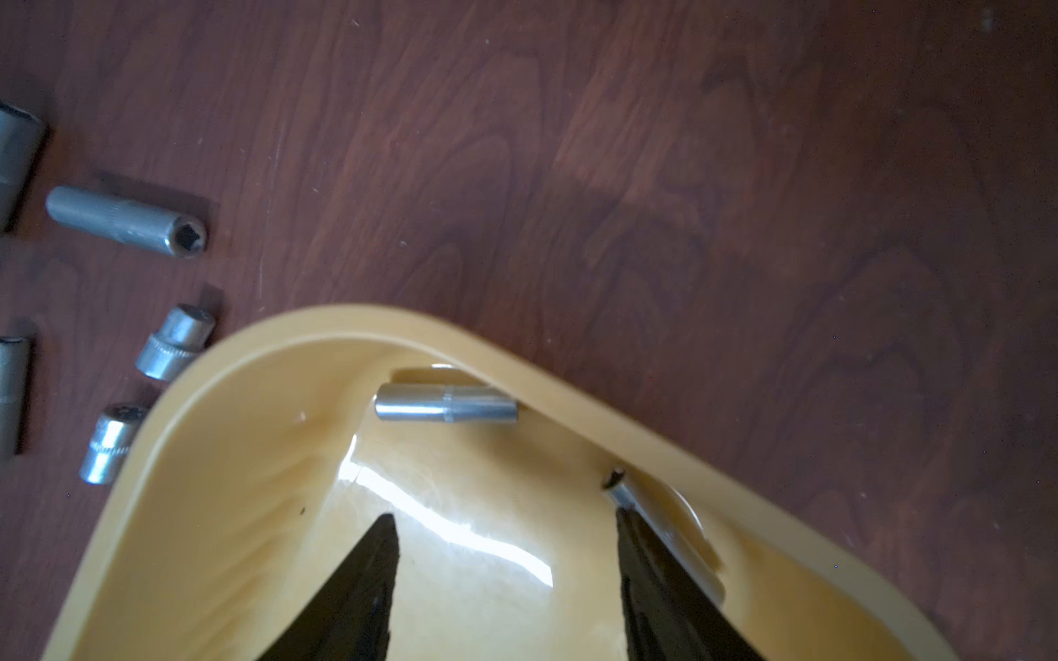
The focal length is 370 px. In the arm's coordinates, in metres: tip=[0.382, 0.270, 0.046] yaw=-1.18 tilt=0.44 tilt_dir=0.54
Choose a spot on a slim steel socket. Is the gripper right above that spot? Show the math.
Slim steel socket: pixel (152, 228)
Going straight down, the gripper lands at: (523, 485)
Offset right in the image ≈ -0.122 m
Offset up in the image ≈ 0.079 m
Image right, in the arm's axes = (cos(yaw), sin(yaw)) = (cos(-1.18), sin(-1.18)) = (0.381, -0.925)
Image up, in the arm's axes = (-sin(yaw), cos(yaw)) = (0.925, 0.381)
Move = offset right * image right + offset up * image up = -0.122 * (0.381, -0.925) + 0.079 * (0.925, 0.381) = (0.027, 0.143) m
New position = tip + move = (0.382, 0.270) + (0.027, 0.143) = (0.409, 0.413) m
Length of the move = sqrt(0.027^2 + 0.143^2) = 0.146 m
Lined up (within 0.02 m)? 0.146 >= 0.02, so no
